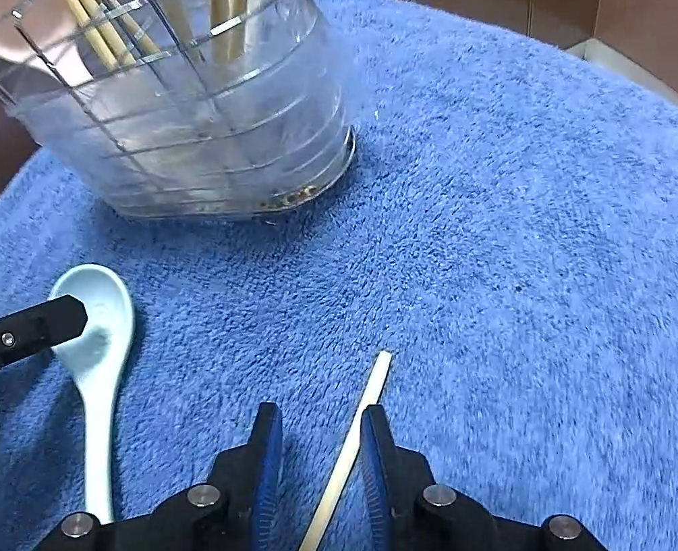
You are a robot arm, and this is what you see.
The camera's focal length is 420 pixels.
Estimate the distance from the camera to point (335,387).
[A] 0.07 meters [B] 0.16 meters [C] 0.03 meters
-> [B]
Quick one: depth of point (392,103)?
[A] 0.35 meters [B] 0.22 meters [C] 0.14 meters
-> [B]
Point (345,357) is how far from the camera?
[A] 0.04 meters [B] 0.16 meters [C] 0.02 meters [D] 0.08 meters
-> [B]
Which is farther from the spot the photo was taken from, point (514,411) or point (192,318)?
[A] point (514,411) [B] point (192,318)
-> [B]
